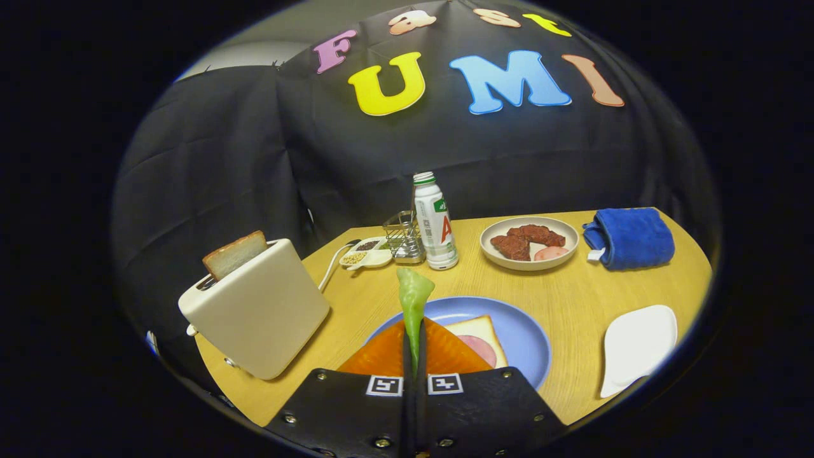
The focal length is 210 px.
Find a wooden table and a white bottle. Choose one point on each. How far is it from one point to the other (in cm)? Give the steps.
Wooden table: pixel (573, 293), depth ≈ 24.2 cm
White bottle: pixel (434, 223), depth ≈ 37.4 cm
Difference across the image ≈ 24.6 cm
Depth difference = 37.4 − 24.2 = 13.2 cm
Straight-line distance = √(difference across the image² + depth difference²) = √(24.6² + 13.2²) = 27.9 cm
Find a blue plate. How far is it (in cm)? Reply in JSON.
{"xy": [521, 331], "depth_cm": 19.9}
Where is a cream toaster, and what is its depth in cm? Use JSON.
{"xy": [261, 308], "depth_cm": 19.9}
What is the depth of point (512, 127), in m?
0.530
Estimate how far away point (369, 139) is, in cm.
70.2
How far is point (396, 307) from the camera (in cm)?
33.2
